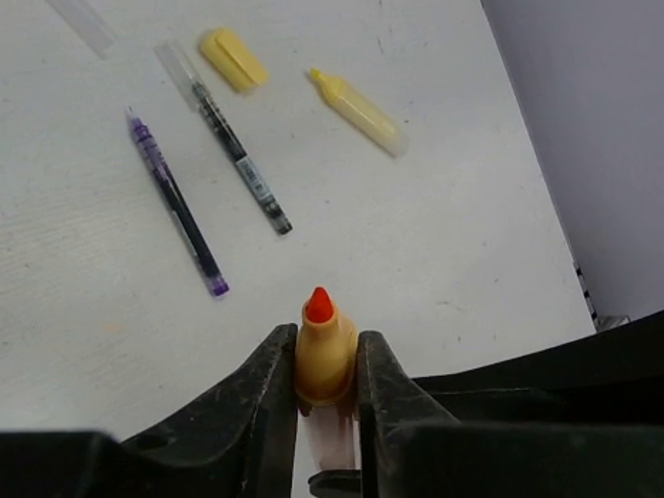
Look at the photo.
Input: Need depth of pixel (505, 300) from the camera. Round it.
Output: Around 54cm
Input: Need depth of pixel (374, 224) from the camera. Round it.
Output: Around 45cm
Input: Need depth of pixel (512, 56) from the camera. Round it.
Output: Around 66cm
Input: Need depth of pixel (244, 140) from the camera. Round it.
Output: Around 39cm
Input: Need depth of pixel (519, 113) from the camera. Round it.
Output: Around 62cm
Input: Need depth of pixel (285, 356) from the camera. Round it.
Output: Around 12cm
